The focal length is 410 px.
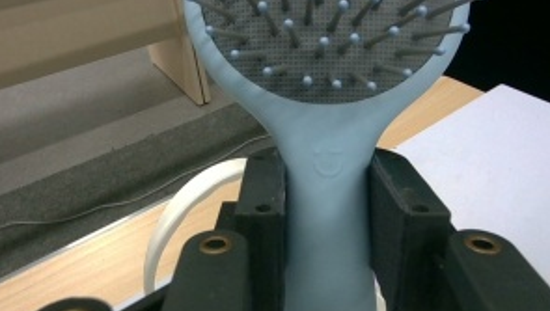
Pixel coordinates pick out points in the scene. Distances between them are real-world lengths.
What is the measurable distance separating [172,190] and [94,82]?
0.960m

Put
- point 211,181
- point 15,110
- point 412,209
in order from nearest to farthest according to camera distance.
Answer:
point 412,209 → point 211,181 → point 15,110

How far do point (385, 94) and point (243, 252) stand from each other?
0.048m

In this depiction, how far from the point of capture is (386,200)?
85mm

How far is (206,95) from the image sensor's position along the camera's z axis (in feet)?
6.006

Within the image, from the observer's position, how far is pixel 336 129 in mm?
92

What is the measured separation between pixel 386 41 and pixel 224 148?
1526 millimetres

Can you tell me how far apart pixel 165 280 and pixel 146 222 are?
0.248 feet

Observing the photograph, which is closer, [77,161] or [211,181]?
[211,181]

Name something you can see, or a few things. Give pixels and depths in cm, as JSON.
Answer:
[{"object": "hairbrush", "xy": [329, 172], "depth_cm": 9.4}]

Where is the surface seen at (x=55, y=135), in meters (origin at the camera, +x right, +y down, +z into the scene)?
(-0.914, -0.085, 1.713)

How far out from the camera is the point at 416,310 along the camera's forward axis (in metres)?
0.080

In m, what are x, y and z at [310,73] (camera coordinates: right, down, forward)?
(0.008, -0.018, 0.091)

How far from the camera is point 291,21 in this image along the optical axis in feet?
0.289

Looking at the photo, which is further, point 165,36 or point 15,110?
point 15,110

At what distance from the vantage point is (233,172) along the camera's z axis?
171 millimetres

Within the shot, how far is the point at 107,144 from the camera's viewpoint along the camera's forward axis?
5.414ft

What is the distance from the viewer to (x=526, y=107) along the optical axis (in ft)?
1.528
